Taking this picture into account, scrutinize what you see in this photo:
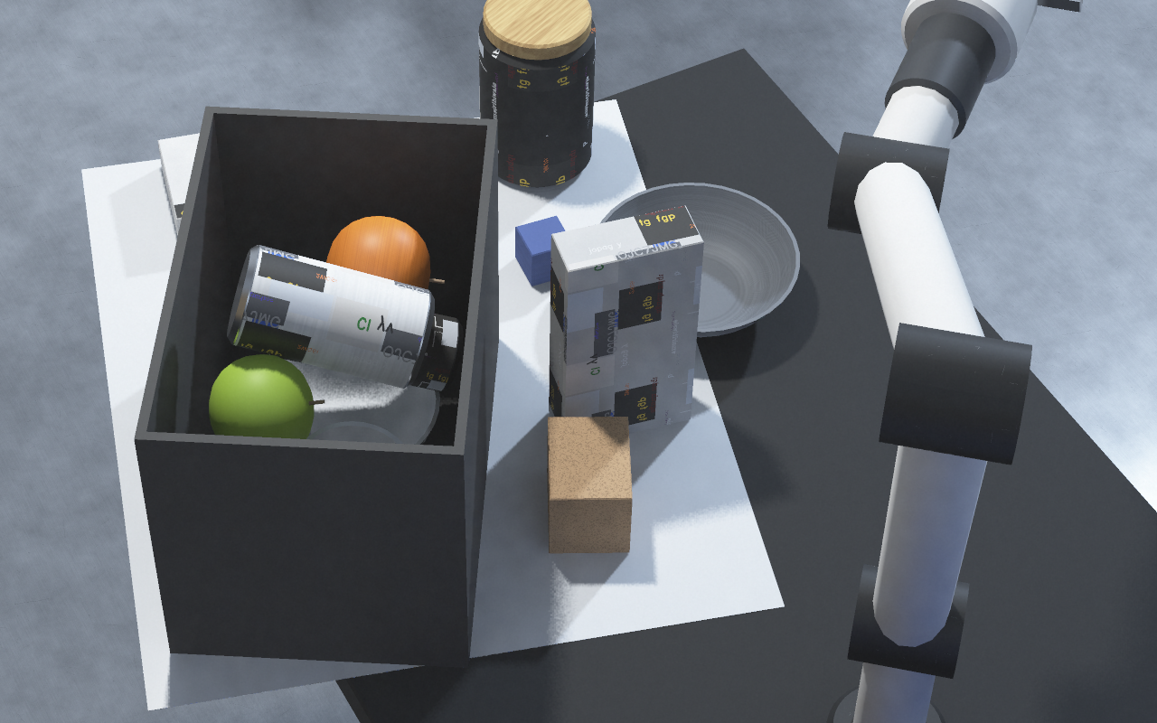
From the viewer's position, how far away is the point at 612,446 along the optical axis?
1.77 m

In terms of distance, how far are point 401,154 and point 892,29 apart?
1575 mm

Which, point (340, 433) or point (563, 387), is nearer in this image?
point (340, 433)

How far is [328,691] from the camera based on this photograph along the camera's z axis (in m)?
2.55

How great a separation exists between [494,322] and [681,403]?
0.15m

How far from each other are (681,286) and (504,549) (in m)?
0.22

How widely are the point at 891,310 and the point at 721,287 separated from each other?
616mm

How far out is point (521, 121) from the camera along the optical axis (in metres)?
1.97

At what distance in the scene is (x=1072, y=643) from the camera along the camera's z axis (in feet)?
5.71

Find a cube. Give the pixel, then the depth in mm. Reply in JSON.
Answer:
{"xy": [536, 248], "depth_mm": 1936}

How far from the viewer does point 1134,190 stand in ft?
10.01

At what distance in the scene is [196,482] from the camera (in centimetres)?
158.6

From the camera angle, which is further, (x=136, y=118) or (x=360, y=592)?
(x=136, y=118)

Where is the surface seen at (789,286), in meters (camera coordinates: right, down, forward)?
(0.156, -0.055, 1.905)

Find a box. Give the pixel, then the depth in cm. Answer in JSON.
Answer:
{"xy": [625, 319], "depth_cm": 176.6}

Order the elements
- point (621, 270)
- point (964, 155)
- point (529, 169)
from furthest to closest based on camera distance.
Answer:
point (964, 155) > point (529, 169) > point (621, 270)

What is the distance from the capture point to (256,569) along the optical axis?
1.65 meters

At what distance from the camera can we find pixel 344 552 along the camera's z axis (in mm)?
1632

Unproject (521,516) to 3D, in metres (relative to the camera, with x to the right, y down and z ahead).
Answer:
(-0.040, 0.109, 1.806)
